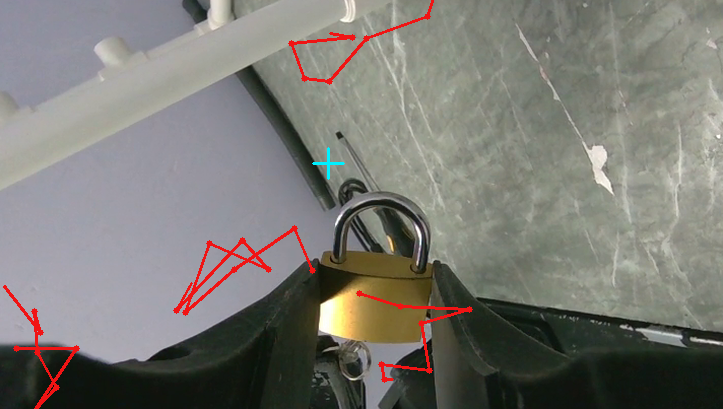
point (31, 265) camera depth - 61.7 centimetres
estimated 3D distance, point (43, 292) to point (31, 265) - 3.9 centimetres
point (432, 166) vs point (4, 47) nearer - point (432, 166)
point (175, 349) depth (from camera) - 7.7 centimetres
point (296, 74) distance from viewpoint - 55.5 centimetres
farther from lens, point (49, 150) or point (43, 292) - point (43, 292)
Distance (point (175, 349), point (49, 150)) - 20.2 centimetres
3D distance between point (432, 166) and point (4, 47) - 62.9 centimetres
